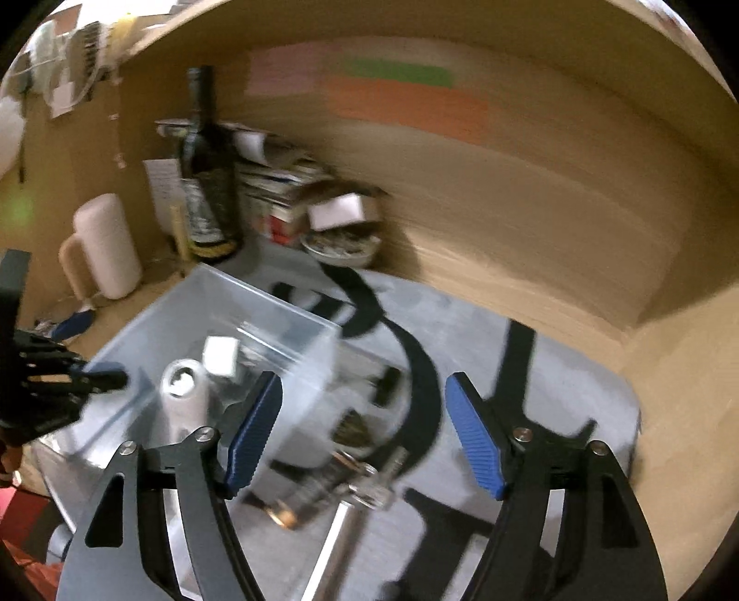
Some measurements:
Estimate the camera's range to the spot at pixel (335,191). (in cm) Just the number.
33.9

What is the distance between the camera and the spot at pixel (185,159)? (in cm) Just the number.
25.2

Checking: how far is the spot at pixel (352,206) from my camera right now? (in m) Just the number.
0.339

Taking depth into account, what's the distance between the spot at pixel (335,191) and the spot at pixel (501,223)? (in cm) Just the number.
21.8

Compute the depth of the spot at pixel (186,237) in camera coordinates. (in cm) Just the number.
37.8

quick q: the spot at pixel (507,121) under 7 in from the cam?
Nope.

